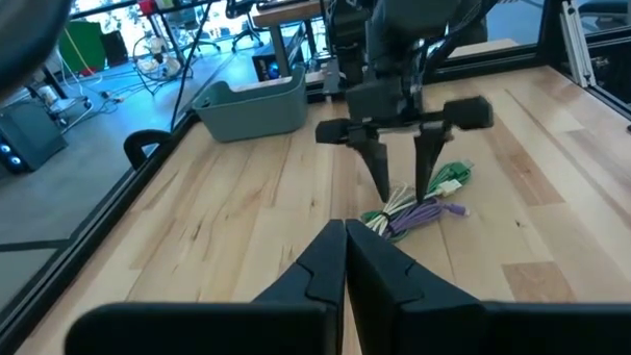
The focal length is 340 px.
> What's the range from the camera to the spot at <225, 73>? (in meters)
3.728 meters
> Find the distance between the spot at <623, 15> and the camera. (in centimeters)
164.6 centimeters
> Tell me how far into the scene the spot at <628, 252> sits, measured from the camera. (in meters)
0.302 meters
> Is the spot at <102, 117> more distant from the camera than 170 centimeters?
Yes
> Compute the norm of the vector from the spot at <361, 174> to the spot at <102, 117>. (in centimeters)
447.1 centimeters
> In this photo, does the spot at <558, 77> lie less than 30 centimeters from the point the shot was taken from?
No
